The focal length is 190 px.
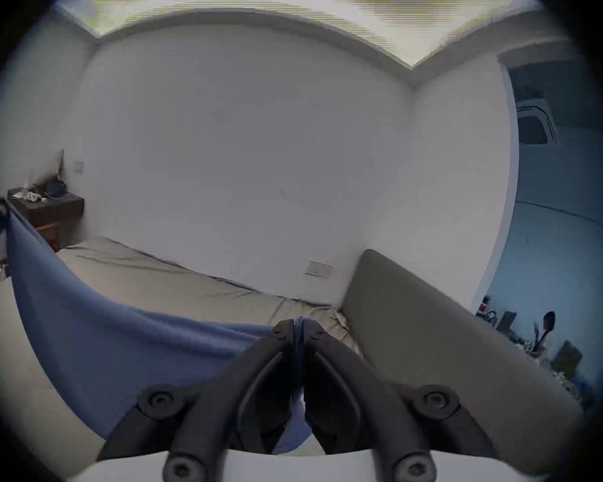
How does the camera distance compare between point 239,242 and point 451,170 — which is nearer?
point 451,170

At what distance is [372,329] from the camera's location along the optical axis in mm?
911

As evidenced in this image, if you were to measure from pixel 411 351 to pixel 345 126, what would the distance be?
50.62 inches

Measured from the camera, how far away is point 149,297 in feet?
2.428

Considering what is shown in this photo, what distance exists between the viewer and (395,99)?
1061 millimetres

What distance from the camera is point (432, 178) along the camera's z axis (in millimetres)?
854

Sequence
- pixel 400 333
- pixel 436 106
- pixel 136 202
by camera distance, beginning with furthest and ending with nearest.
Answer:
1. pixel 136 202
2. pixel 436 106
3. pixel 400 333

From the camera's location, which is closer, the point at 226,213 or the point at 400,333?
the point at 400,333

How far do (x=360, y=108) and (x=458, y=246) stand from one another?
3.429 ft

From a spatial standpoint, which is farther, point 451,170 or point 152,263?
point 152,263

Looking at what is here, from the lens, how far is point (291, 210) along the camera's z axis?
3.812 feet

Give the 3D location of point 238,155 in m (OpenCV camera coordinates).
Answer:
(-0.378, -0.517, 1.048)

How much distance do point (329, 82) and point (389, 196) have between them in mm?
890

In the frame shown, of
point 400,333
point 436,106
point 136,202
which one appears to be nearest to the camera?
point 400,333

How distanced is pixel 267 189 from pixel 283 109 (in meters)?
0.525

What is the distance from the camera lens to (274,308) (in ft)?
3.661

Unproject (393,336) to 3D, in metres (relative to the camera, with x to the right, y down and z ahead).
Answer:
(0.427, 0.437, 0.748)

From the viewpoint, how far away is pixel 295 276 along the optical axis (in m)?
1.259

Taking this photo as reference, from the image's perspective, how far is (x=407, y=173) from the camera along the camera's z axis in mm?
1091

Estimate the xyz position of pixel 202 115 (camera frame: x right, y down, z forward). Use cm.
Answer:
(-62.3, -80.7, 95.0)

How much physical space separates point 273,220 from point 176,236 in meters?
0.665

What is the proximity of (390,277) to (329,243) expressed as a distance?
455 mm

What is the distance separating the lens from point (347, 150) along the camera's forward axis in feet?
3.670
